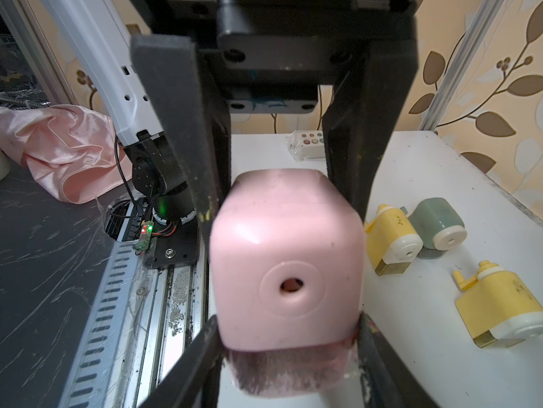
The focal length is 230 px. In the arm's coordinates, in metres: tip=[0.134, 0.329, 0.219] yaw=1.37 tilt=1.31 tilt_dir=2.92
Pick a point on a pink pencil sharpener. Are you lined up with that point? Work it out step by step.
Pink pencil sharpener: at (287, 254)
Spot straight below the gripper: (292, 330)
Error right in the picture ≈ -0.006 m
Error up in the picture ≈ 0.005 m
Picture right, in the arm's axes = (cos(yaw), sin(yaw)) = (cos(1.37), sin(1.37)) = (0.199, 0.980)
Picture up, in the arm's axes = (-sin(yaw), cos(yaw)) = (-0.980, 0.199)
Move = error right × picture right + error up × picture up = -0.006 × (0.199, 0.980) + 0.005 × (-0.980, 0.199) = (-0.006, -0.005) m
Goal = tip + move = (0.134, 0.329) + (-0.006, -0.005) = (0.128, 0.324) m
Distance to move = √((-0.006)² + (-0.005)²) = 0.008 m
Lined up (within 0.02 m)? 0.008 < 0.02, so yes
